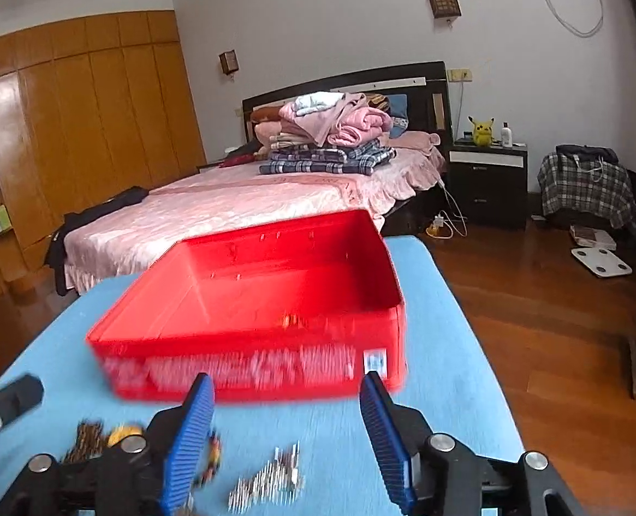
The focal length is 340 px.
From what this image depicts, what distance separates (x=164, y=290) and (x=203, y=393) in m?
0.291

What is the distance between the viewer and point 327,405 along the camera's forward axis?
21.9 centimetres

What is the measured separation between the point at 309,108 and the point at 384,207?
54.4 cm

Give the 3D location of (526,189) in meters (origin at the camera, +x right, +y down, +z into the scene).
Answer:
(1.189, -0.419, 1.620)

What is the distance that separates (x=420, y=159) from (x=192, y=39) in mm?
3043

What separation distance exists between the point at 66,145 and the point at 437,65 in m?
3.179

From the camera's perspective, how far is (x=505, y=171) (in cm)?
165.1

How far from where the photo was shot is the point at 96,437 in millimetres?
192

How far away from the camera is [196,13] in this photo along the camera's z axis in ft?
9.319

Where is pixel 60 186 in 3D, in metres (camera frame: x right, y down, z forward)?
(-2.341, -0.745, 2.392)

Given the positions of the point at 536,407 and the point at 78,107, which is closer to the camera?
the point at 536,407

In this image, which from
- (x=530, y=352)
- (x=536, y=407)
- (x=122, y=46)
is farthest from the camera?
(x=122, y=46)

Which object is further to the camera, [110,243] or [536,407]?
[110,243]

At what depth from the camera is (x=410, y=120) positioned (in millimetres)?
2168

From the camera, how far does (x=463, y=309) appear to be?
1164 mm

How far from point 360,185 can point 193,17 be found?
3.297 metres

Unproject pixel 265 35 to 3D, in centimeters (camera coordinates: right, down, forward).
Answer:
(-42.9, -207.9, 258.9)

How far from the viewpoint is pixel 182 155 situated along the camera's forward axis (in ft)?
11.428

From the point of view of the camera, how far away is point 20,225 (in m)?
2.101

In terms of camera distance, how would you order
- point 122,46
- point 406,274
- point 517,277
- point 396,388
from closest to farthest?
point 396,388 < point 406,274 < point 517,277 < point 122,46

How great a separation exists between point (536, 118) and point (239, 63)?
8.767ft

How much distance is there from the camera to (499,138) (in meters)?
1.723
